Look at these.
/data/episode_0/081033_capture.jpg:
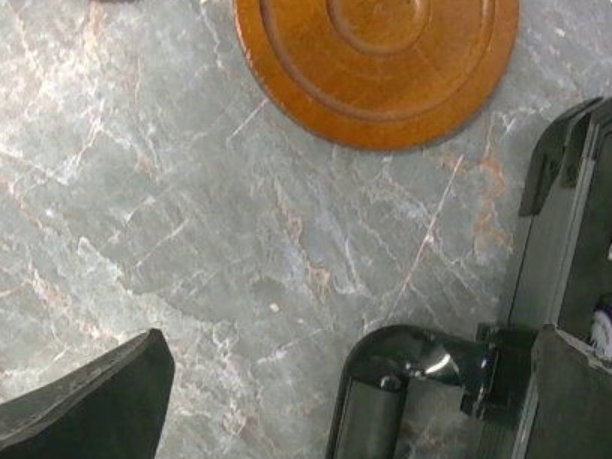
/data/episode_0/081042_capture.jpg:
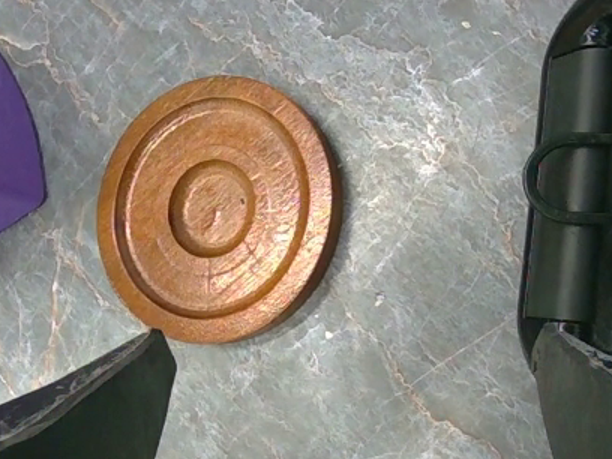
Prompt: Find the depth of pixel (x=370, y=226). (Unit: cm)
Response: around 25.0 centimeters

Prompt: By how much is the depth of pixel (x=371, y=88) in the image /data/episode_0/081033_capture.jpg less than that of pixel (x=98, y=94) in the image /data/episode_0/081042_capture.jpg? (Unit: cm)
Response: 6.3 centimeters

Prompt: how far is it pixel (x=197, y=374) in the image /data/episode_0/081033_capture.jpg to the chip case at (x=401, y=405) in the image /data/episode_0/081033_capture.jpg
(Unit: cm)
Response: around 8.1 centimeters

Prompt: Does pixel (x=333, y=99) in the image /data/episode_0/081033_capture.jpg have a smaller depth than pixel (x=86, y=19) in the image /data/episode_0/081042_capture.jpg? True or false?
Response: true

